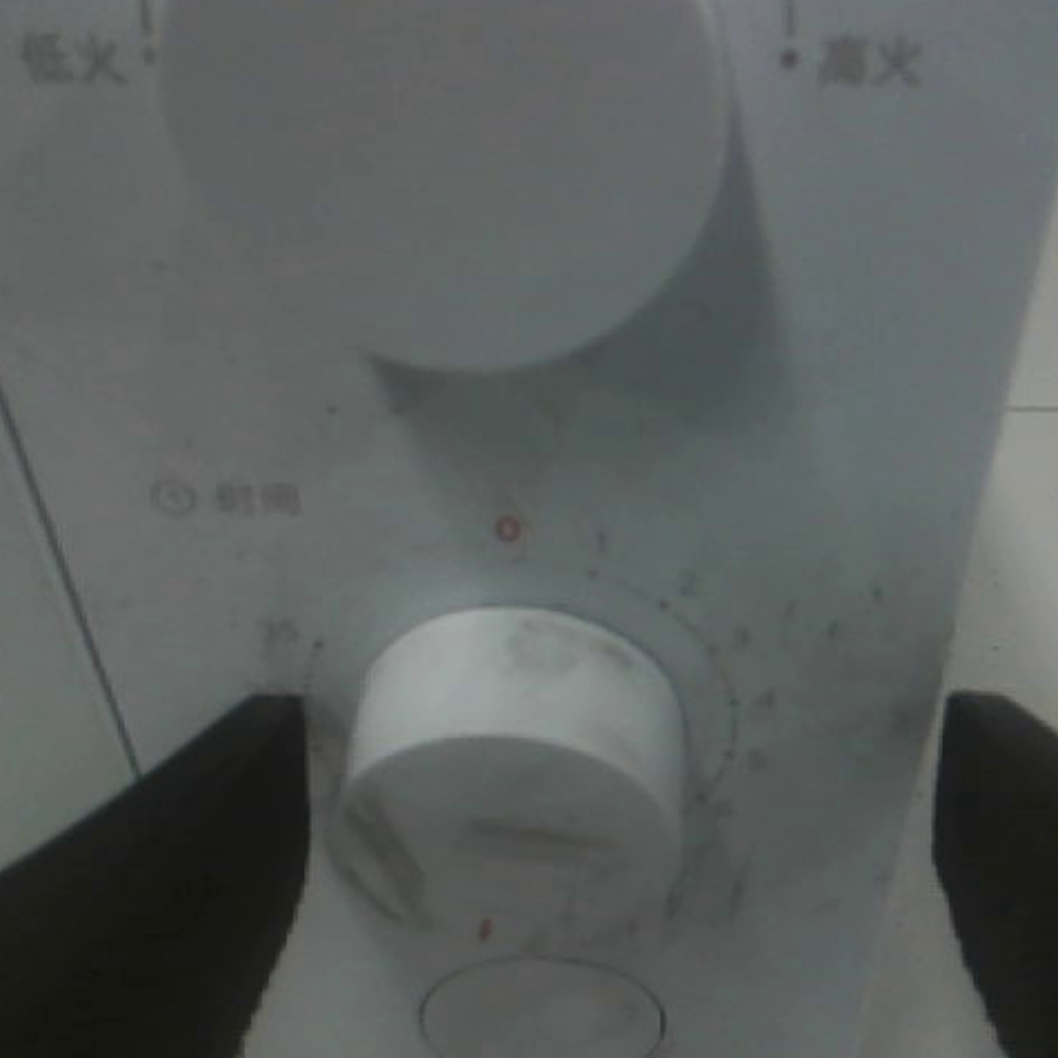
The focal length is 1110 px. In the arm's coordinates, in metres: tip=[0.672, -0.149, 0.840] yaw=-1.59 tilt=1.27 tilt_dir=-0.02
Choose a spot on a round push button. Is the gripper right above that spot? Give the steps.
Round push button: pixel (547, 1021)
Going straight down, the gripper lands at: (625, 768)
Error right in the picture ~ -0.009 m
Error up in the picture ~ 0.005 m (measured parallel to the ground, though from here the point appears below the landing spot)
Picture right, in the arm's axes = (cos(yaw), sin(yaw)) = (cos(-1.59), sin(-1.59)) = (-0.019, -1.000)
Picture up, in the arm's axes = (-sin(yaw), cos(yaw)) = (1.000, -0.019)
Move = error right * picture right + error up * picture up = -0.009 * (-0.019, -1.000) + 0.005 * (1.000, -0.019) = (0.005, 0.009) m
New position = tip + move = (0.672, -0.149) + (0.005, 0.009) = (0.677, -0.140) m
Length of the move = sqrt(0.005**2 + 0.009**2) = 0.010 m
Lined up (within 0.02 m)? 0.010 < 0.02, so yes
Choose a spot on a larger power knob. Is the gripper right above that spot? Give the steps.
Larger power knob: pixel (450, 172)
Going straight down, the gripper lands at: (625, 768)
Error right in the picture ~ -0.015 m
Error up in the picture ~ -0.001 m
Picture right, in the arm's axes = (cos(yaw), sin(yaw)) = (cos(-1.59), sin(-1.59)) = (-0.019, -1.000)
Picture up, in the arm's axes = (-sin(yaw), cos(yaw)) = (1.000, -0.019)
Move = error right * picture right + error up * picture up = -0.015 * (-0.019, -1.000) + (-0.001) * (1.000, -0.019) = (-0.001, 0.015) m
New position = tip + move = (0.672, -0.149) + (-0.001, 0.015) = (0.671, -0.134) m
Length of the move = sqrt((-0.001)**2 + 0.015**2) = 0.015 m
Lined up (within 0.02 m)? 0.015 < 0.02, so yes
